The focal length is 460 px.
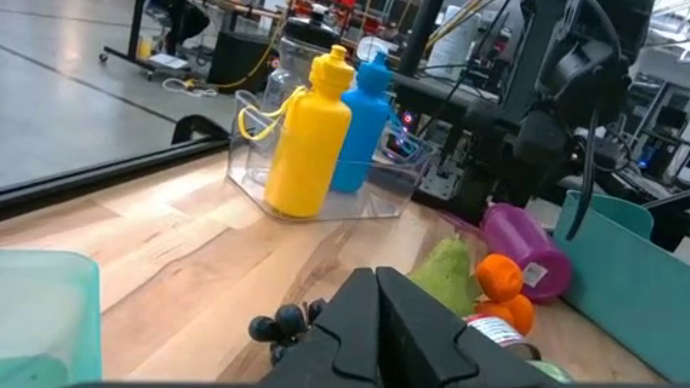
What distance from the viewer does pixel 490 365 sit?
2.43 inches

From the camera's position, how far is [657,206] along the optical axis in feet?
2.216

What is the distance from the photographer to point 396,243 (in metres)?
0.569

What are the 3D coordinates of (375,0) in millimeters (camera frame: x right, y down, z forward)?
(243, -1590, 3838)

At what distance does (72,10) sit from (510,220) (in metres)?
5.304

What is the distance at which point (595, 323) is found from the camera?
54.6 cm

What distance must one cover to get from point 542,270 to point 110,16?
5659mm

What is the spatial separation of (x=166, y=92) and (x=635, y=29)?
3.700m

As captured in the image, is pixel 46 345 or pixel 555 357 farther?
pixel 555 357

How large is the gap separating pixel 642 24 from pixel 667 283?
10.38 inches

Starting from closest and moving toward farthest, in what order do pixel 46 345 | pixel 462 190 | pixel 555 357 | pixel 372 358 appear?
pixel 372 358, pixel 46 345, pixel 555 357, pixel 462 190

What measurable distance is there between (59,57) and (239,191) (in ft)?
12.884

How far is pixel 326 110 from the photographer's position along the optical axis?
0.479 m

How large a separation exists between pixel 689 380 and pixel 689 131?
4895 mm

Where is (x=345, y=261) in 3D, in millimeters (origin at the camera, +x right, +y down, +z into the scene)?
(0, 71, 482)

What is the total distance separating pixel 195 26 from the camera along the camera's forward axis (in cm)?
407.8

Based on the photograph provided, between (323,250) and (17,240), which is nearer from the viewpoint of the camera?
(17,240)

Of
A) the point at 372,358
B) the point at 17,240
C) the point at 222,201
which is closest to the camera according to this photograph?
the point at 372,358

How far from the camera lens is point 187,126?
658mm

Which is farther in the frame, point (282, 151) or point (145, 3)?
point (145, 3)

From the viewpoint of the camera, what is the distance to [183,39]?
157.73 inches

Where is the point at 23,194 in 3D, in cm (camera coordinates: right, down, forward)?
(-26.8, 0.1, 37.6)

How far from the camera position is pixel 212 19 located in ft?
15.230
